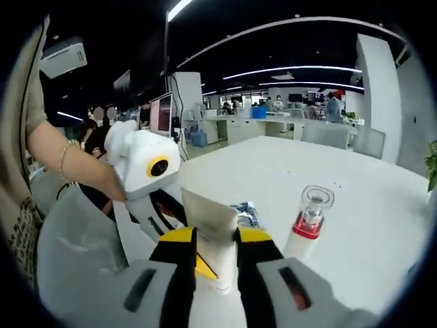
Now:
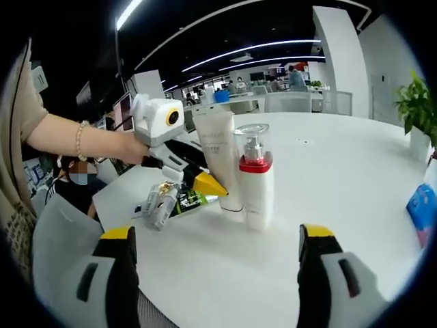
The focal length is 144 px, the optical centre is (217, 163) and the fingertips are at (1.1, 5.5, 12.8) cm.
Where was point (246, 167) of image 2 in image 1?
[301, 231]
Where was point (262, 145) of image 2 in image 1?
[323, 214]
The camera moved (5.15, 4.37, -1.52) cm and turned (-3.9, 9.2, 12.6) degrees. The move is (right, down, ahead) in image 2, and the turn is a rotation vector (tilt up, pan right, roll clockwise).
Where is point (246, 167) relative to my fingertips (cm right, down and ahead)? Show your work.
Match in image 1: (301, 231)
Lens distortion: too large to triangulate
Depth by eye ≈ 16.4 cm
Right of the camera = (x - centre x) × depth / focal length = (246 - 217) × 16.4 / 144 = 3.3 cm
Down from the camera = (y - centre y) × depth / focal length = (167 - 163) × 16.4 / 144 = 0.5 cm
From the fingertips = (right, down, depth) - fingertips = (3.3, 0.5, 16.4) - (1.1, 5.5, 12.8) = (2.2, -5.0, 3.6) cm
Between the fingers? no
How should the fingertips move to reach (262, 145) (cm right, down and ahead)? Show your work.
Match in image 1: (323, 214)
Lens distortion: too large to triangulate
Depth by eye ≈ 15.7 cm
Right of the camera ≈ 5.2 cm
Down from the camera ≈ -2.1 cm
From the fingertips = (right, down, depth) - fingertips = (5.2, -2.1, 15.7) - (1.1, 5.5, 12.8) = (4.1, -7.6, 2.9) cm
Between the fingers? no
